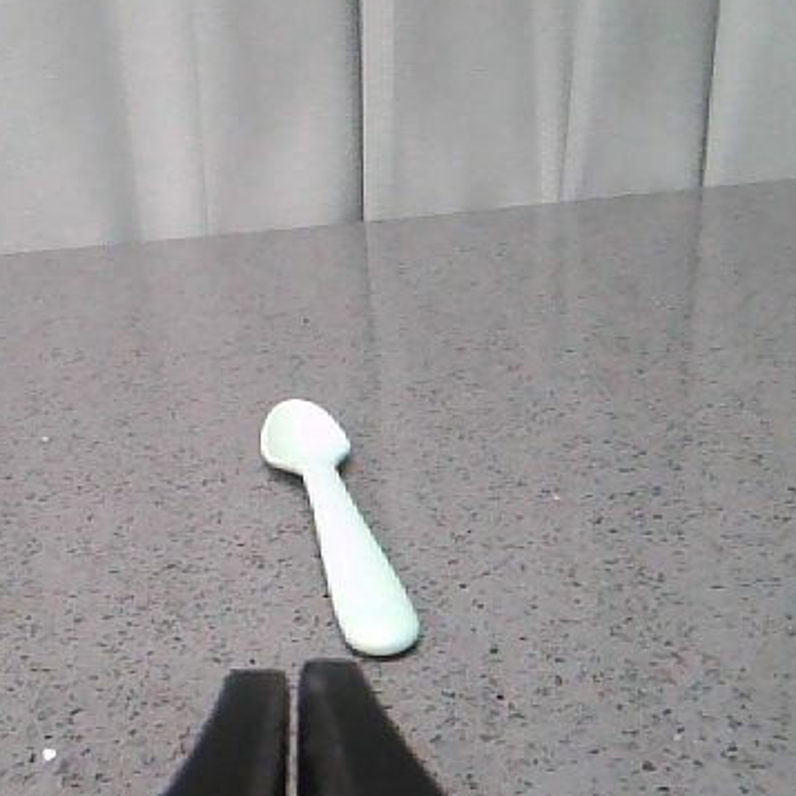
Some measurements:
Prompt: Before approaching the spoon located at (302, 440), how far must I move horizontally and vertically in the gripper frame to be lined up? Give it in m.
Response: right 0.012 meters / down 0.072 meters

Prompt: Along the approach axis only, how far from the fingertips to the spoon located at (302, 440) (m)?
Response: 0.286 meters

